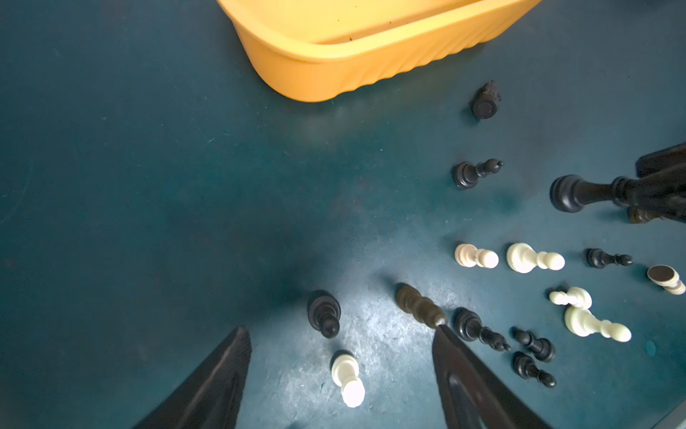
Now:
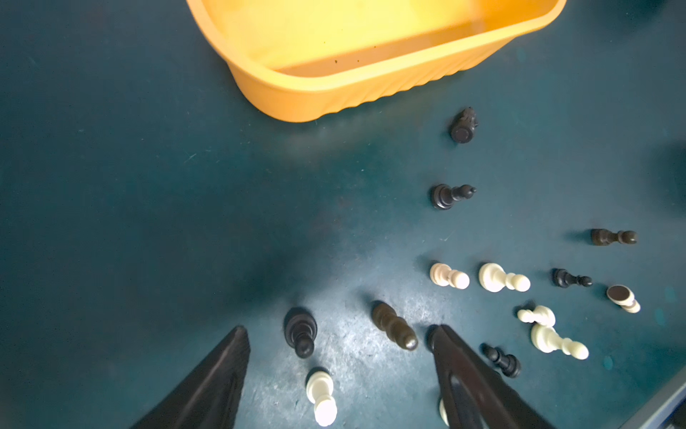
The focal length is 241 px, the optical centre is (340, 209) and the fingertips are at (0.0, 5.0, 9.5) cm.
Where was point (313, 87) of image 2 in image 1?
[330, 55]
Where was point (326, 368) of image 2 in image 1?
[350, 351]
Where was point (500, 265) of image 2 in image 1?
[529, 244]
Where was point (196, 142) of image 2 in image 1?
[214, 125]
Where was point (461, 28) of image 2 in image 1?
out of view
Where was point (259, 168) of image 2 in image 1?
[277, 151]
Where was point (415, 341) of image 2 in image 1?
[444, 320]
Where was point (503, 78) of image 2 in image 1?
[527, 49]
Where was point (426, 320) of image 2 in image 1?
[452, 302]
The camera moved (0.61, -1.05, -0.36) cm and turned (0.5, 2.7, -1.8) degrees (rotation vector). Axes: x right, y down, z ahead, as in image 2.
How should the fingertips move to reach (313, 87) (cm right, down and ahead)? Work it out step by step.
Match in image 1: (330, 55)
Lens distortion: small
Corrected for the turn = (330, 55) rotated by (-0.5, -2.7, 1.8) degrees = (323, 57)
Parallax in y = 57 - 87 = -30 px
Pixels from centre = 57 - 209 = -152 px
Depth = (focal length * move down - pixels from centre * move ahead) / parallax = (241 * (-1.05) - (-152) * (-0.36)) / (-30) = (-253.05 - 54.72) / (-30) = -307.77 / (-30) = 10.3 cm
Right of the camera ≈ -1.1 cm
Down from the camera ≈ -4.9 cm
Offset = (right, down, depth) - fingertips = (-1.1, -4.9, 10.3) - (0.0, 5.0, 9.5) = (-1.1, -9.9, 0.8) cm
Between the fingers? no
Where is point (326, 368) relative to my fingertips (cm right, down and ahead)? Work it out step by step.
Match in image 1: (350, 351)
Lens distortion: small, but non-square pixels can throw off triangulation
Depth by eye ≈ 15.9 cm
Right of the camera ≈ -0.9 cm
Down from the camera ≈ 9.9 cm
Offset = (right, down, depth) - fingertips = (-0.9, 9.9, 15.9) - (0.0, 5.0, 9.5) = (-0.9, 4.9, 6.4) cm
Between the fingers? no
